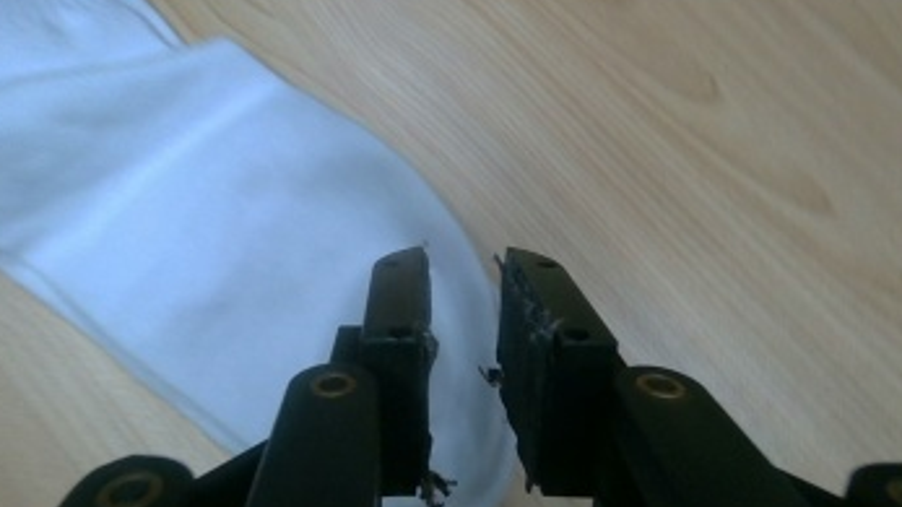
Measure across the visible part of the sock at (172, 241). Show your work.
True span: about 9.1 cm
Opposite edges: (107, 347), (276, 75)
Span in pixels = sqrt((276 - 107)^2 + (347 - 75)^2) = 320 px
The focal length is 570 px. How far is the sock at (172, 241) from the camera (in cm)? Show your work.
Distance = focal length * true span / span in pixels = 570 * 9.1 / 320 = 16.2 cm
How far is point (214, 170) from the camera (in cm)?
15.8
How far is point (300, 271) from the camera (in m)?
0.16
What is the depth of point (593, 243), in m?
0.17
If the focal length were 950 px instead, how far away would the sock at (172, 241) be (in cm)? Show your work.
Distance = focal length * true span / span in pixels = 950 * 9.1 / 320 = 27.0 cm
